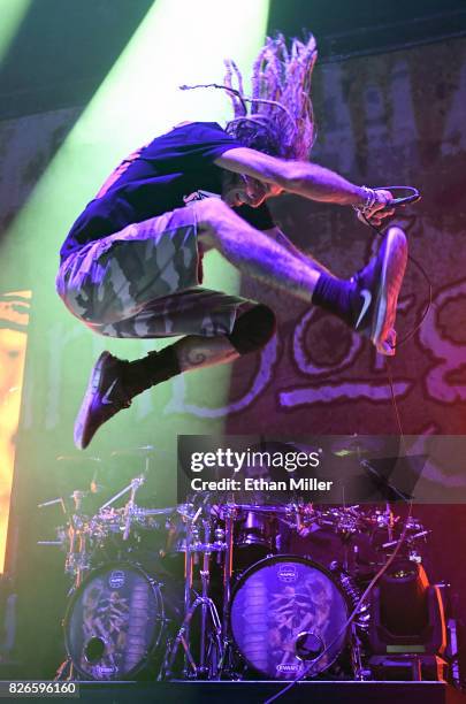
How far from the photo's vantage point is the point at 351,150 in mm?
4781

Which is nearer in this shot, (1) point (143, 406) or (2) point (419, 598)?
(2) point (419, 598)

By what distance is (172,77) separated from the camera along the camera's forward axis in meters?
4.97

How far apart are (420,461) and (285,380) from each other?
0.95 meters

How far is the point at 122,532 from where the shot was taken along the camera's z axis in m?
4.11

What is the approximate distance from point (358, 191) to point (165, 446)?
2.68 m

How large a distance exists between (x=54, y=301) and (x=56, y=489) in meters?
1.29

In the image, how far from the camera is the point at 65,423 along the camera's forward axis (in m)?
4.81

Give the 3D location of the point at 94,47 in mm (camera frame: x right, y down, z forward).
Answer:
(-981, -2162, 5305)

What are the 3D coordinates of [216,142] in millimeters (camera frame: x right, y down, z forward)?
(-51, -668, 2375)

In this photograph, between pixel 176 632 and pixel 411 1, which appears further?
pixel 411 1

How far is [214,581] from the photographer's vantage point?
3861 mm

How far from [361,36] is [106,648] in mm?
4019

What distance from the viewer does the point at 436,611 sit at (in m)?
3.72

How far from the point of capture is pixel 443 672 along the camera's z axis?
12.2ft

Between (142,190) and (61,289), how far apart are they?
1.42 feet

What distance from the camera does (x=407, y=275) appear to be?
4.53 meters

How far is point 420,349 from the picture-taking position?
4.42m

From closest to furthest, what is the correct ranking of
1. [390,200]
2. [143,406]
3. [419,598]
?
[390,200] → [419,598] → [143,406]

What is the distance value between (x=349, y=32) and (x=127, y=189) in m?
3.04

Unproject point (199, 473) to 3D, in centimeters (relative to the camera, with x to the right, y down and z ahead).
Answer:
(-19, 67, 415)

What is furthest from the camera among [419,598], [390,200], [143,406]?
[143,406]

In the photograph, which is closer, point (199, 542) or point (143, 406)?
point (199, 542)
